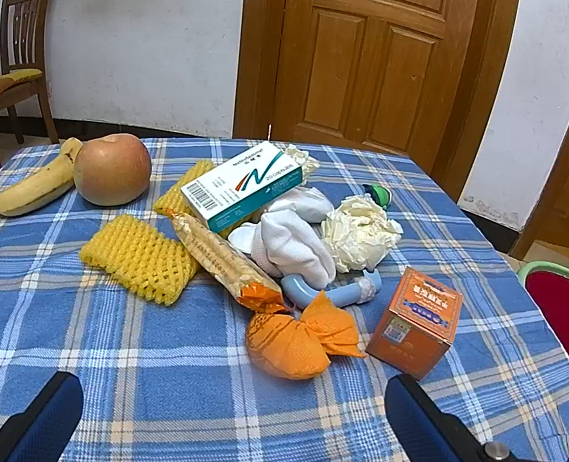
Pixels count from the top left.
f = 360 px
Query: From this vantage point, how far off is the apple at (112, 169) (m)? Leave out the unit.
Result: 0.271
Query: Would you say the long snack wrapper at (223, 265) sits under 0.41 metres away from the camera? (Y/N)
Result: Y
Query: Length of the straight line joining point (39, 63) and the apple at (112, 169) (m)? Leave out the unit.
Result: 1.599
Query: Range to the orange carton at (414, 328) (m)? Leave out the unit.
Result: 0.191
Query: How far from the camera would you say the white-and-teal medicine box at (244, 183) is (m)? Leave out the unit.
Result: 0.279
